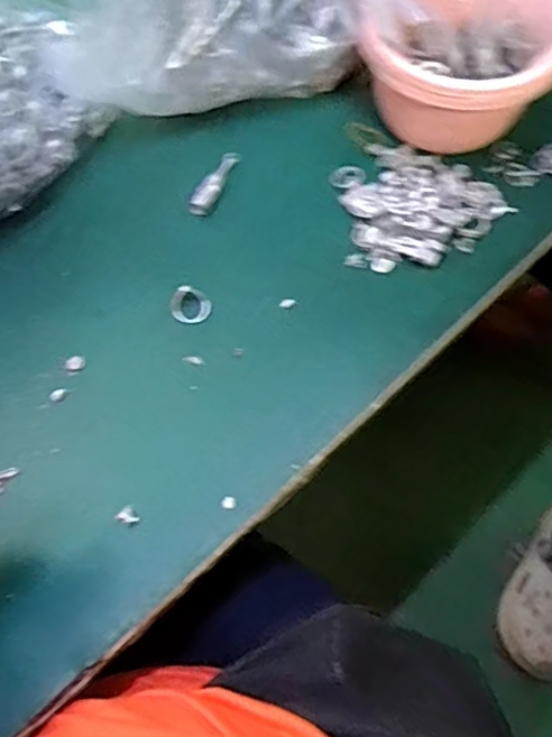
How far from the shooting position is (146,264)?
50.2cm

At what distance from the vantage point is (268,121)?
560 millimetres

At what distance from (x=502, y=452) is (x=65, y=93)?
1032 millimetres

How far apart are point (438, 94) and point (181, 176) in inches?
8.11

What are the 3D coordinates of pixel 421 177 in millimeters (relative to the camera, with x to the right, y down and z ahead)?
(114, -150, 514)

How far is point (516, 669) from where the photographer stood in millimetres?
1039

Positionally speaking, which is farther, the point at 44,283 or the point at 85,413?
the point at 44,283

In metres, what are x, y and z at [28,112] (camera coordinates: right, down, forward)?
(-0.195, -0.202, 0.507)

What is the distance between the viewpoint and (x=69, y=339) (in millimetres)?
485

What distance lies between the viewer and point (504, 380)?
125.2 cm

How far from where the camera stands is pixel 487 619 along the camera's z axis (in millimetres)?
1064

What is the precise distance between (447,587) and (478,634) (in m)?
0.079

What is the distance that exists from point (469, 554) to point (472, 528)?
0.143ft

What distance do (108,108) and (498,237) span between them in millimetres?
336

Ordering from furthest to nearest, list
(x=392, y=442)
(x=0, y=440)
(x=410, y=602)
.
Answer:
(x=392, y=442)
(x=410, y=602)
(x=0, y=440)

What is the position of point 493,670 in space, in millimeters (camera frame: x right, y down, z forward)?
(329, 456, 1035)

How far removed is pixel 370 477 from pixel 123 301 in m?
0.862

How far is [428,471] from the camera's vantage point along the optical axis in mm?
1273

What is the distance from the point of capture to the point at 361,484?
4.142ft

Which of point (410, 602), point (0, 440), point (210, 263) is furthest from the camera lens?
point (410, 602)

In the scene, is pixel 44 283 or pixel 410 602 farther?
pixel 410 602

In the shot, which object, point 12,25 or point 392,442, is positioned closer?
point 12,25

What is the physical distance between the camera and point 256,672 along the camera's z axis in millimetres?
441
